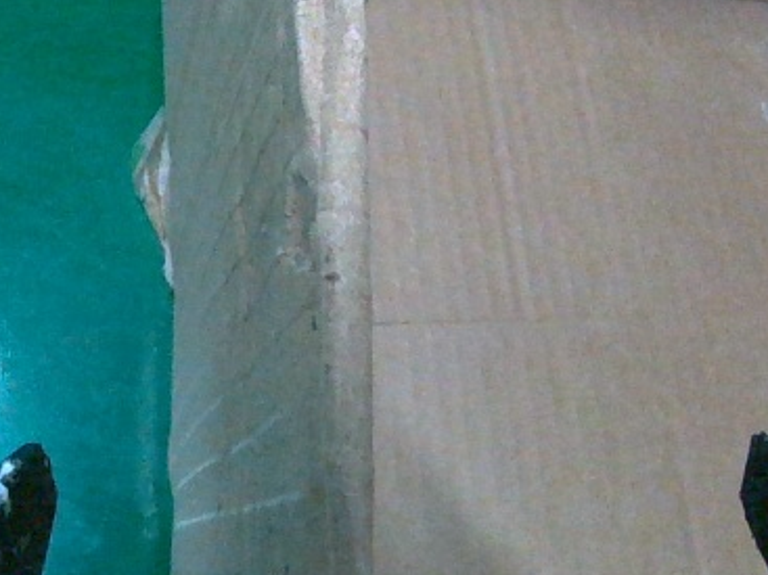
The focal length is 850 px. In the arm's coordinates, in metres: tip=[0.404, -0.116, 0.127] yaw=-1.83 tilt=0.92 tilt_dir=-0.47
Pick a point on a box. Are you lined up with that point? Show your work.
Box: pixel (549, 178)
Going straight down, the gripper lands at: (228, 550)
Error right in the image ~ 0.115 m
Error up in the image ~ 0.129 m
Image right, in the arm's axes = (cos(yaw), sin(yaw)) = (cos(-1.83), sin(-1.83)) = (-0.256, -0.967)
Image up, in the arm's axes = (-sin(yaw), cos(yaw)) = (0.967, -0.256)
Move = error right * image right + error up * image up = 0.115 * (-0.256, -0.967) + 0.129 * (0.967, -0.256) = (0.095, -0.144) m
Target = tip + move = (0.404, -0.116) + (0.095, -0.144) = (0.499, -0.260) m
Distance to move = sqrt(0.095**2 + (-0.144)**2) = 0.173 m
Lined up (within 0.02 m)? 0.173 >= 0.02, so no
